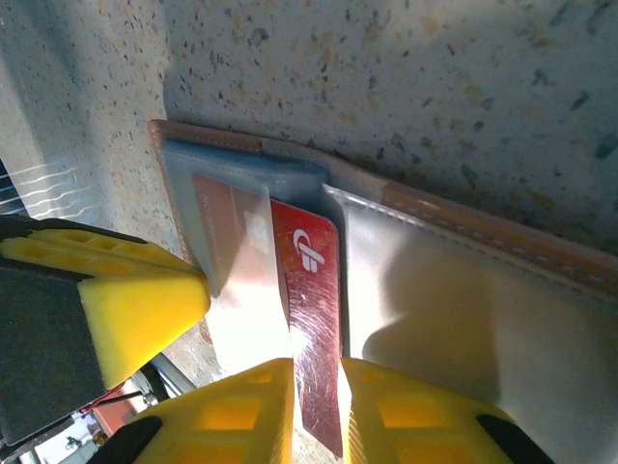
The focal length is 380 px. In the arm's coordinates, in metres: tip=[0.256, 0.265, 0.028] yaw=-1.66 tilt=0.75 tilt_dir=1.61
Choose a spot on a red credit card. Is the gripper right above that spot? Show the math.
Red credit card: pixel (305, 236)
Where the gripper would land: (339, 355)
Gap right in the picture ≈ -0.010 m
Gap up in the picture ≈ 0.032 m
Picture right, in the arm's axes = (cos(yaw), sin(yaw)) = (cos(-1.66), sin(-1.66)) = (-0.089, -0.996)
Picture up, in the arm's axes = (-sin(yaw), cos(yaw)) = (0.996, -0.089)
Move = gap right × picture right + gap up × picture up = -0.010 × (-0.089, -0.996) + 0.032 × (0.996, -0.089) = (0.033, 0.007) m
Target = tip + move = (0.256, 0.265) + (0.033, 0.007) = (0.289, 0.272) m
Distance to move = √(0.033² + 0.007²) = 0.034 m
Lined up (within 0.02 m)? 0.034 ≥ 0.02, so no
